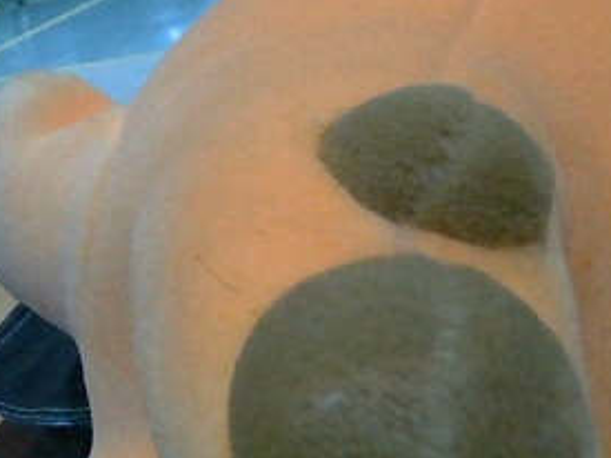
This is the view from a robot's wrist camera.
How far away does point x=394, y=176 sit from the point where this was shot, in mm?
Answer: 68 millimetres
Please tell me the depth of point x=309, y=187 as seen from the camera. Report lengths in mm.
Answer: 70 millimetres
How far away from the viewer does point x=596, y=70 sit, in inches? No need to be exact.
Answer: 5 inches
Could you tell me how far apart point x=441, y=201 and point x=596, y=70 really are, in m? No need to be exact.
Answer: 0.06 metres
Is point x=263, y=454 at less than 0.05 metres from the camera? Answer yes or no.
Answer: no
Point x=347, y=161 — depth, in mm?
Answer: 70 millimetres
